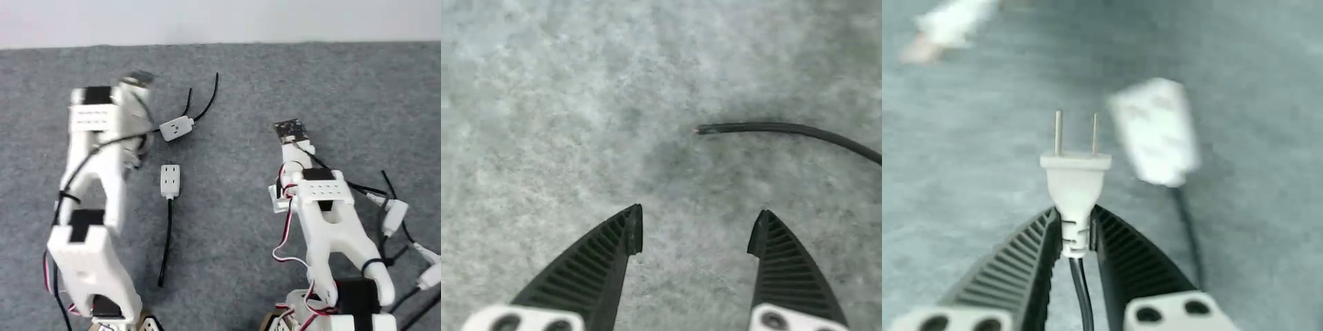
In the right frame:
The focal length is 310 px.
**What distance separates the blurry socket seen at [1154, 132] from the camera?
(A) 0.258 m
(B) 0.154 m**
(B) 0.154 m

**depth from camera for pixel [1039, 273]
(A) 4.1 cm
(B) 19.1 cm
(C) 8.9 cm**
(C) 8.9 cm

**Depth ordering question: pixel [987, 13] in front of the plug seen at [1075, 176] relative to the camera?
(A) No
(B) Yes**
(A) No

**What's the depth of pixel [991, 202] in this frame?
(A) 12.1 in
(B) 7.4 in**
(B) 7.4 in

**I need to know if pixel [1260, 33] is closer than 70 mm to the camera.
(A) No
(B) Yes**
(A) No

